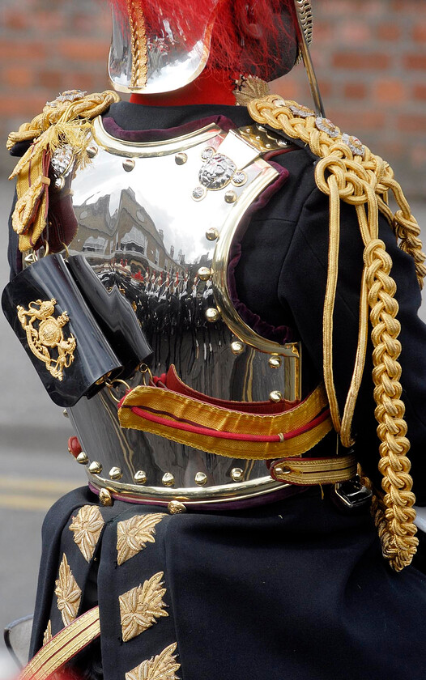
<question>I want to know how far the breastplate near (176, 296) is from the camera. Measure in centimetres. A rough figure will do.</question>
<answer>153 cm</answer>
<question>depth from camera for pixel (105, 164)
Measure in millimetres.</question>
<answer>1577 mm</answer>
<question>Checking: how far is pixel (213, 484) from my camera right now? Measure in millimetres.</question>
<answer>1585 mm</answer>
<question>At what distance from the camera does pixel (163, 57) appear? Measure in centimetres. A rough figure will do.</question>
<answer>156 cm</answer>
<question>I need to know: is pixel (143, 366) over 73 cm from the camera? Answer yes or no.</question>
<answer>yes</answer>
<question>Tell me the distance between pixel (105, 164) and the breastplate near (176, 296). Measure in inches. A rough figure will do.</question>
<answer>7 in</answer>
